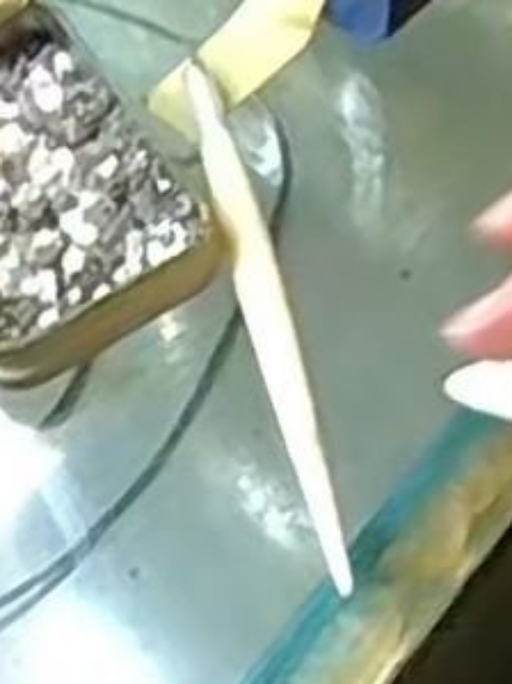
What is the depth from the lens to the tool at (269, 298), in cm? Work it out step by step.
Opposite edges: (199, 65), (345, 597)
Actual span across the view ≈ 11.9 cm
Apparent span = √((345 - 199)² + (597 - 65)²) = 552 px
Focal length ≈ 1450 px
Depth = focal length × actual span / apparent span = 1450 × 11.9 / 552 = 31.3 cm
